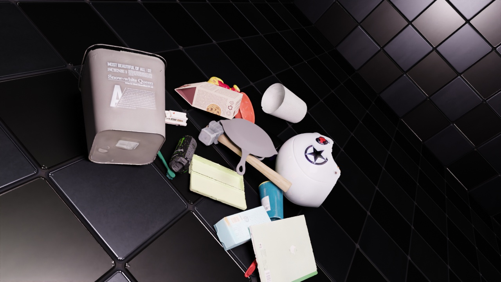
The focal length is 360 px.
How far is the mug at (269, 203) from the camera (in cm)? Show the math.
Opposite edges: (268, 180), (276, 220)
Real size ≈ 12.4 cm
Size in pixels = √((276 − 268)² + (220 − 180)²) = 41 px
Depth = focal length × real size / size in pixels = 360 × 12.4 / 41 = 108.9 cm
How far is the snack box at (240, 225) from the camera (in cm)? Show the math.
Opposite edges: (217, 237), (268, 215)
Real size ≈ 15.0 cm
Size in pixels = √((268 − 217)² + (237 − 215)²) = 56 px
Depth = focal length × real size / size in pixels = 360 × 15.0 / 56 = 96.4 cm
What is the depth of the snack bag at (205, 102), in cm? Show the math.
Opposite edges: (175, 88), (239, 109)
Real size ≈ 22.5 cm
Size in pixels = √((239 − 175)² + (109 − 88)²) = 67 px
Depth = focal length × real size / size in pixels = 360 × 22.5 / 67 = 120.9 cm
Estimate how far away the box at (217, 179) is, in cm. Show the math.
Opposite edges: (188, 171), (245, 193)
Real size ≈ 17.6 cm
Size in pixels = √((245 − 188)² + (193 − 171)²) = 61 px
Depth = focal length × real size / size in pixels = 360 × 17.6 / 61 = 103.9 cm
